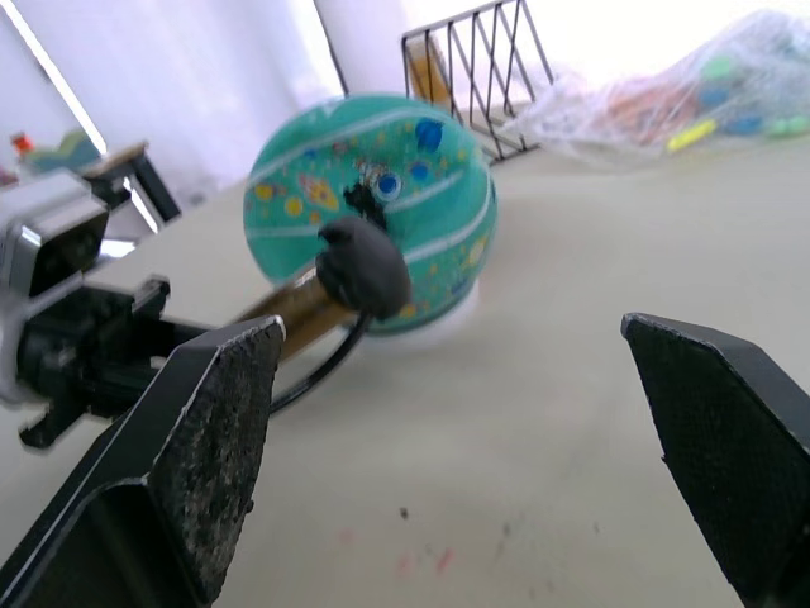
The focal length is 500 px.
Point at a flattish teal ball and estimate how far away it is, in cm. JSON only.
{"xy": [400, 146], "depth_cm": 33.2}
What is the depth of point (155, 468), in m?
0.06
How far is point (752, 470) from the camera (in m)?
0.07
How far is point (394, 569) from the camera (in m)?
0.22
